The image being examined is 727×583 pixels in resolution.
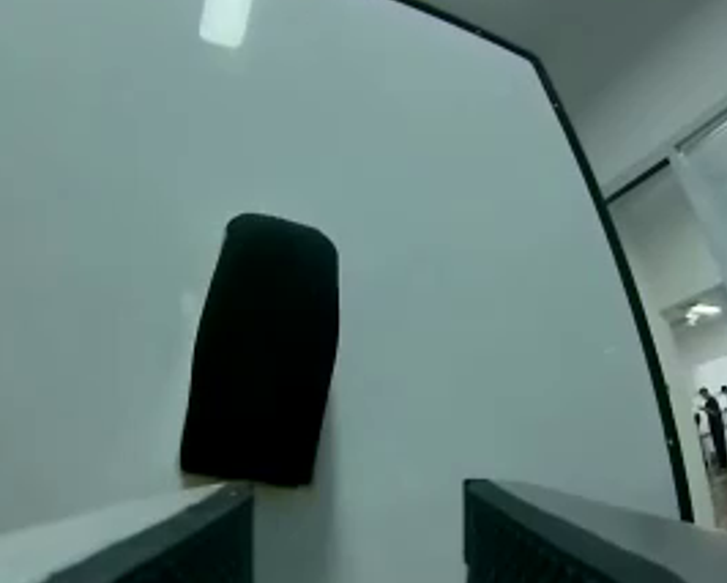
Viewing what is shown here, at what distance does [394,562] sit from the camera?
0.175 metres

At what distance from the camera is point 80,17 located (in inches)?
8.48

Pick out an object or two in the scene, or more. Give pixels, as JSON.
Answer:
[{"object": "eraser", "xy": [261, 348]}]

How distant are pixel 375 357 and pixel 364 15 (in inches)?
12.66

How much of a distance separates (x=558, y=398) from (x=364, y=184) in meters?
0.191

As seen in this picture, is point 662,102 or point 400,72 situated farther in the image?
point 662,102

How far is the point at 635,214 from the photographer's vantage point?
1.775 meters

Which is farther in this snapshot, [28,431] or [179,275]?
[179,275]

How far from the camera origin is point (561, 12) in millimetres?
2052

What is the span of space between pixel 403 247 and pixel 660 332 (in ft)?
6.615

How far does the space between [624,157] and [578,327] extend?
1992 mm

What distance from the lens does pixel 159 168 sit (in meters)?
0.202

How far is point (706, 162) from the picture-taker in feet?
4.662

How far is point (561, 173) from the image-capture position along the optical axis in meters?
0.376

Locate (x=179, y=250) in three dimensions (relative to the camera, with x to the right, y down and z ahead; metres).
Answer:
(-0.090, -0.020, 0.191)

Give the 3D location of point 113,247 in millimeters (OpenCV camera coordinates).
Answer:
(-118, -20, 177)

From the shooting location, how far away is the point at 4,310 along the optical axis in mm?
146
